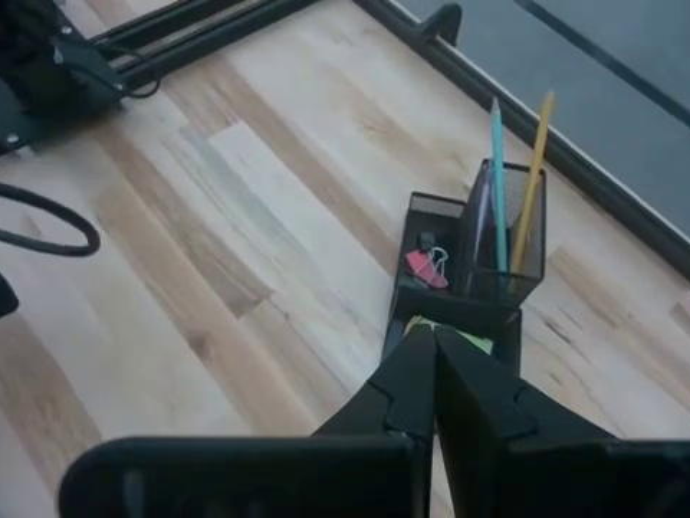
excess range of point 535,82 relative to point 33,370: 52.6 in
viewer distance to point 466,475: 2.9 in
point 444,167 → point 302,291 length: 8.0 in
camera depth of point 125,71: 20.7 in
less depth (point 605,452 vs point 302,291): point 605,452
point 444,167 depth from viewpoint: 19.4 in
